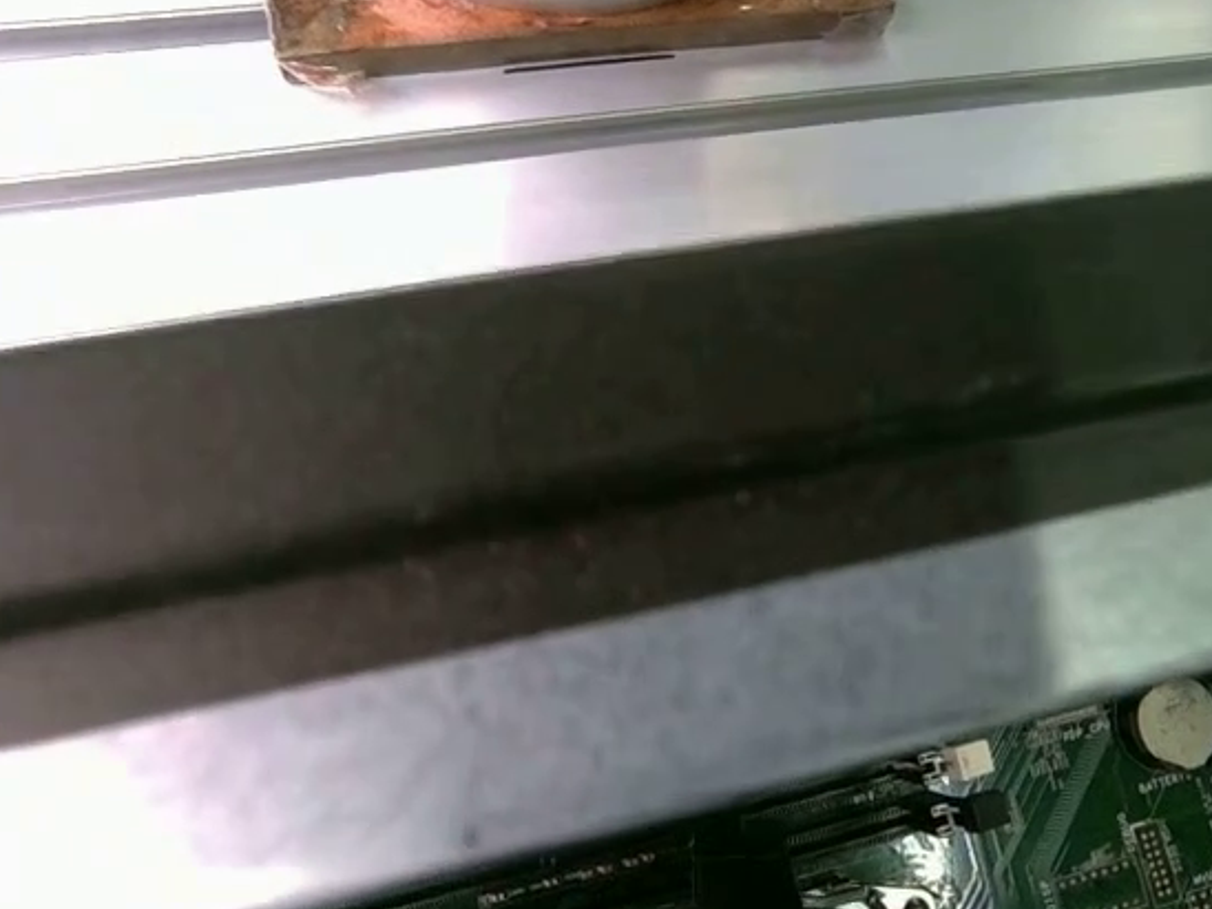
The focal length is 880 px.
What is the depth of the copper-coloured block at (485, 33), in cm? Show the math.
Physical size: about 15.4 cm
Edges: (273, 33), (879, 33)
Size in the image = 879 - 273 = 606 px
Depth = focal length * physical size / size in the image = 880 * 15.4 / 606 = 22.4 cm
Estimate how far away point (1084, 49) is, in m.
0.25
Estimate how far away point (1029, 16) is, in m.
0.24
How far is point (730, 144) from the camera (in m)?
0.23
